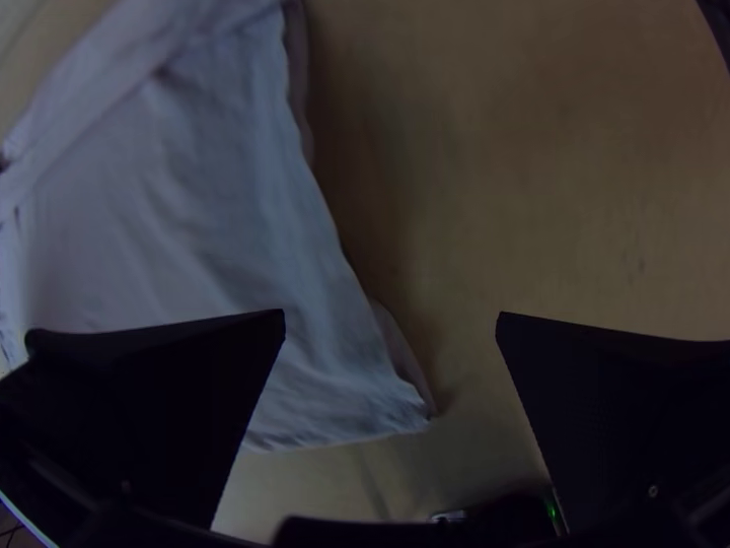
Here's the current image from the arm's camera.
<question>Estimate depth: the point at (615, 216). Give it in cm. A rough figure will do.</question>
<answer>The depth is 16 cm.</answer>
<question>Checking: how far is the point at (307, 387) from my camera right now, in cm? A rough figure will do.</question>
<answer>20 cm, roughly.</answer>
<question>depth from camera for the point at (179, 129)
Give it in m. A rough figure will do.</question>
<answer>0.19 m, roughly.</answer>
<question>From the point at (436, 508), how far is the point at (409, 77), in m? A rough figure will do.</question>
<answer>Around 0.28 m, point to point.</answer>
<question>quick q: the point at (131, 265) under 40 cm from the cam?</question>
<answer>Yes.</answer>
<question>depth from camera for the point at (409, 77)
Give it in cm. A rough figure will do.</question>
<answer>Estimated at 16 cm.</answer>
